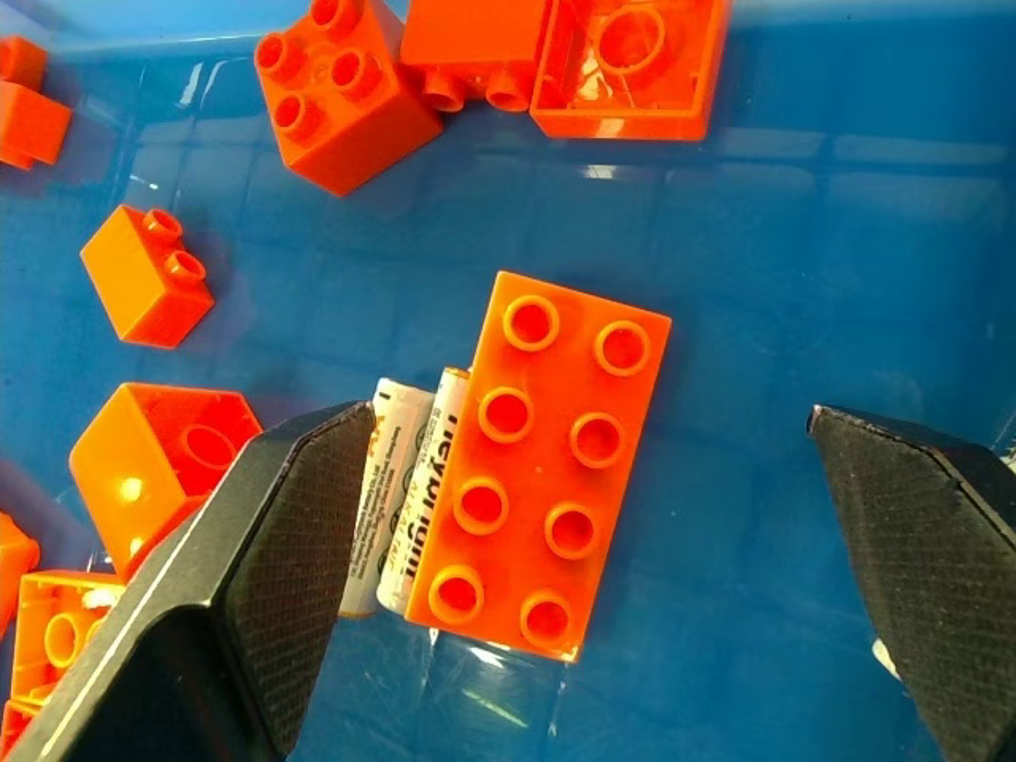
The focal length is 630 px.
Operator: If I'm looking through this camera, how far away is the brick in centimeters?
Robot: roughly 10.6cm
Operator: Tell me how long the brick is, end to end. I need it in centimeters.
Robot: roughly 6.1cm
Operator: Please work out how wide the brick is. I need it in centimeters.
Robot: roughly 3.0cm
